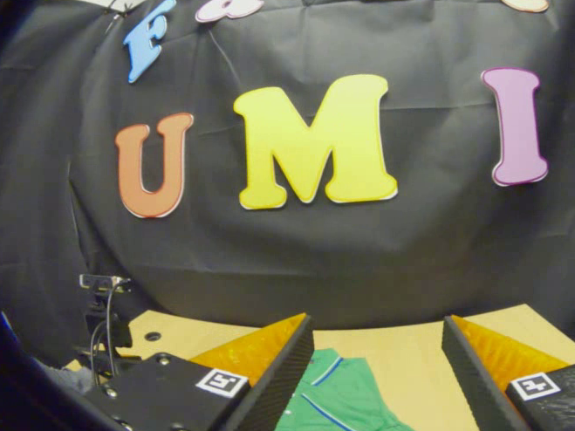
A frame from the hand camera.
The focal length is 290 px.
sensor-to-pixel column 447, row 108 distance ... 19 inches
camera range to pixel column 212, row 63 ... 26 inches
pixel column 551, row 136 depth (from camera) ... 16 inches
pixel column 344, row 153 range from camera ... 22 inches
